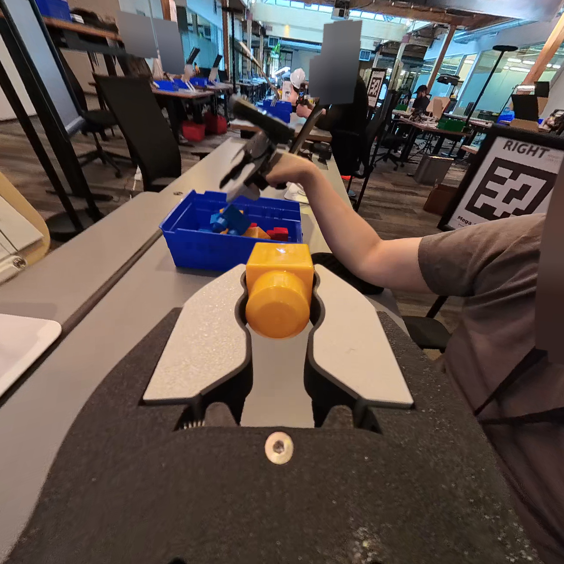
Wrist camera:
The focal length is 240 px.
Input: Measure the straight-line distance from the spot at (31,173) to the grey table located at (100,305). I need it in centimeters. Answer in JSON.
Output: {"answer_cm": 332.5}
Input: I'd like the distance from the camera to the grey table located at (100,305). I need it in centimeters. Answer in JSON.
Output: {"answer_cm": 41.9}
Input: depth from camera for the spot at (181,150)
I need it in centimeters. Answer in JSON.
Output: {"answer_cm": 384.6}
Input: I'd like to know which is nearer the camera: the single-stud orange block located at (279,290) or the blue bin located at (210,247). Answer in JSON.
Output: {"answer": "single-stud orange block"}
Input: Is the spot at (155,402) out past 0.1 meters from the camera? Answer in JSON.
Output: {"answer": false}
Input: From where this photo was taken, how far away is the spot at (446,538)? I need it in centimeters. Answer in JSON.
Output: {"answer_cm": 3.9}
